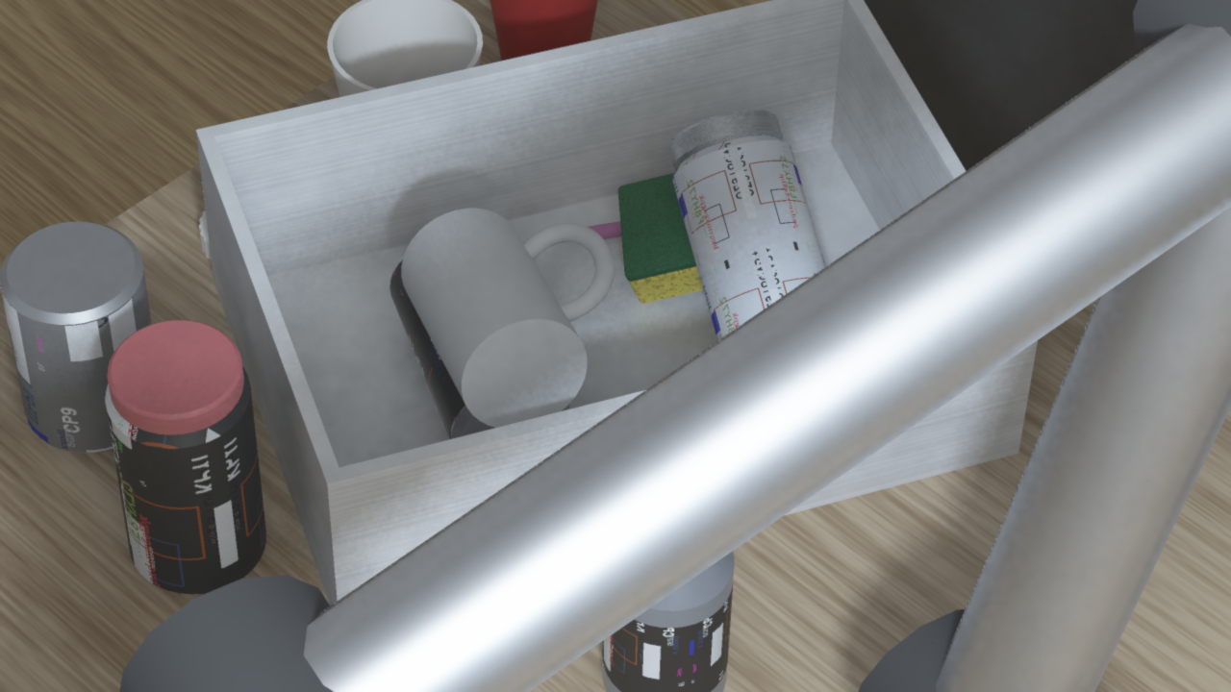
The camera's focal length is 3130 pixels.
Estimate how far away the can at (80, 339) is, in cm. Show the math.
Actual size ≈ 12.5 cm
Opposite edges: (64, 223), (97, 452)
Apparent size = √((97 - 64)² + (452 - 223)²) = 231 px
Distance = focal length × actual size / apparent size = 3130 × 12.5 / 231 = 169.4 cm
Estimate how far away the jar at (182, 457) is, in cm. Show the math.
Actual size ≈ 7.0 cm
Opposite edges: (115, 465), (256, 449)
Apparent size = √((256 - 115)² + (465 - 449)²) = 142 px
Distance = focal length × actual size / apparent size = 3130 × 7.0 / 142 = 154.3 cm
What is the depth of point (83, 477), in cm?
167.2
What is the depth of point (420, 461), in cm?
152.8
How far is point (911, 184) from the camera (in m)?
1.73
